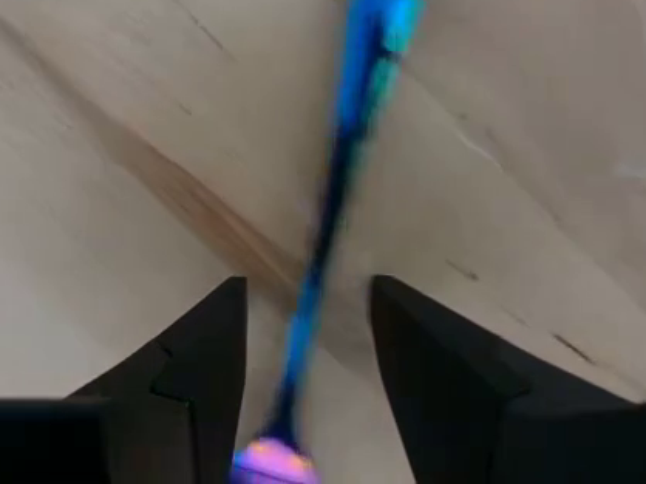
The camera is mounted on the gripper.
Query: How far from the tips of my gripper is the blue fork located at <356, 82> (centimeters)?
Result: 4.5
